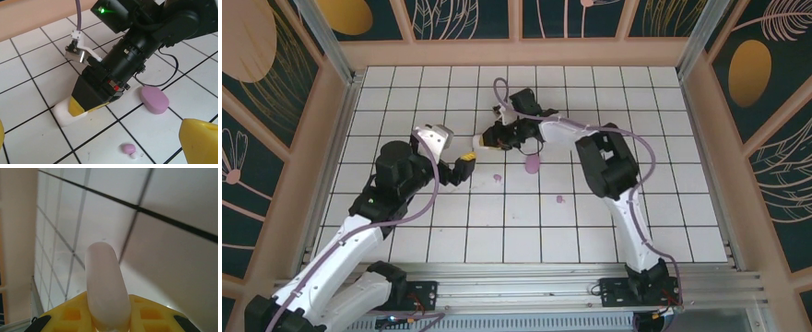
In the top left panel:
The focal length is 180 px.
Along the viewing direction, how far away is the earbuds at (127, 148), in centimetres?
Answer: 28.8 centimetres
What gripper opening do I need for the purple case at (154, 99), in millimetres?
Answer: 44 millimetres
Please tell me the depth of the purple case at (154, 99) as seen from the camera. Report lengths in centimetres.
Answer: 34.2 centimetres
